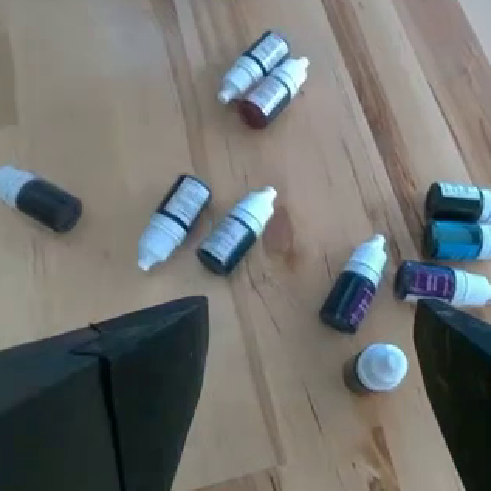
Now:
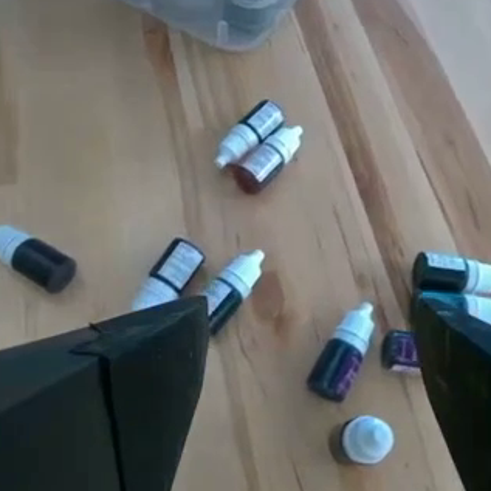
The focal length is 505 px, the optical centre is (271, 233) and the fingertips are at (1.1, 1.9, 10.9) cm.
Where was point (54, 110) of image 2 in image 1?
[52, 50]
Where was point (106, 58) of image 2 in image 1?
out of view
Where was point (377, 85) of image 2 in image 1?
[386, 15]
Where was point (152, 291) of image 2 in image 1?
[160, 228]
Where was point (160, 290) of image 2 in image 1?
[168, 226]
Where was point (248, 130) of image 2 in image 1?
[252, 63]
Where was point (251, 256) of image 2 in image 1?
[263, 193]
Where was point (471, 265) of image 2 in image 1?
[486, 195]
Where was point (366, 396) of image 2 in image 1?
[379, 324]
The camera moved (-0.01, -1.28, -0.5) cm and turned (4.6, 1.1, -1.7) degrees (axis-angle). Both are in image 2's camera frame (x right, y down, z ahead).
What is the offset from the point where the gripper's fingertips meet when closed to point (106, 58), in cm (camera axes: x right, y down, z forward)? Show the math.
In image 1: out of view, so can't triangulate
Estimated depth ≈ 31.1 cm
Right of the camera ≈ -10.3 cm
Down from the camera ≈ -10.9 cm
From the fingertips = (right, down, depth) − fingertips = (-10.3, -10.9, 31.1) − (1.1, 1.9, 10.9) = (-11.4, -12.8, 20.2) cm
Is that point where the fingertips would close? no
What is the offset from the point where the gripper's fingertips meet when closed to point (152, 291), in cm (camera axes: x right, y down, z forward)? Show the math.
In image 1: (160, 228)
Lens distortion: small
Without the rotation = (160, 228) rotated by (-4.6, -1.1, 1.7) degrees = (149, 265)
Parallax in y = 265 − 291 = -26 px
Pixels from centre = 265 − 233 = 32 px
Depth = (focal length × move down − pixels from centre × move ahead) ÷ parallax = (505 × (-1.28) − 32 × (-0.5)) ÷ (-26) = (-646.4 − (-16)) ÷ (-26) = -630.4 ÷ (-26) = 24.2 cm
Right of the camera = (x − centre x) × depth ÷ focal length = (152 − 271) × 24.2 ÷ 505 = -5.7 cm
Down from the camera = (y − centre y) × depth ÷ focal length = (291 − 233) × 24.2 ÷ 505 = 2.8 cm
From the fingertips = (right, down, depth) − fingertips = (-5.7, 2.8, 24.2) − (1.1, 1.9, 10.9) = (-6.8, 0.9, 13.3) cm
Is that point where the fingertips would close? no
